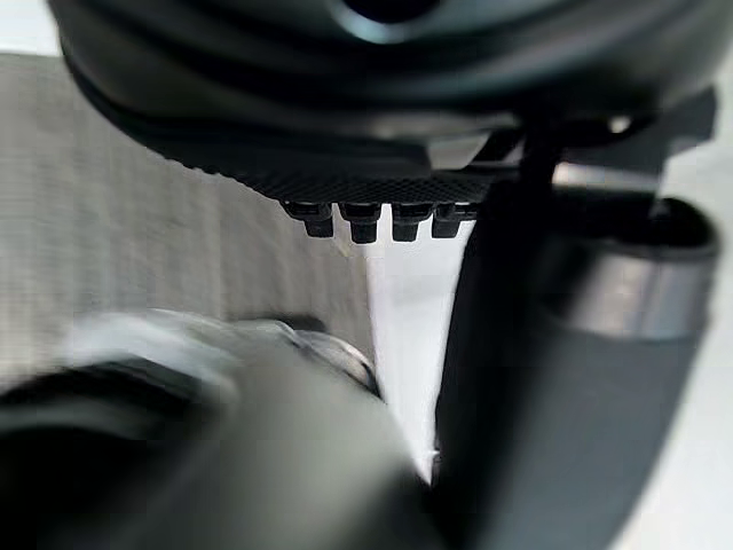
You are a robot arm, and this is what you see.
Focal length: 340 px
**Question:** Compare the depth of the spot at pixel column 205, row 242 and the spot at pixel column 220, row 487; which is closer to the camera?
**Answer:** The spot at pixel column 220, row 487.

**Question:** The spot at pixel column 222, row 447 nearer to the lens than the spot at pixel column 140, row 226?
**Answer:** Yes.

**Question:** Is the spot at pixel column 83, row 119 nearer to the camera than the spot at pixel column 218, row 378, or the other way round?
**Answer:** The spot at pixel column 218, row 378.

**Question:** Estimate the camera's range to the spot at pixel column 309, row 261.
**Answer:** Approximately 0.593 m.

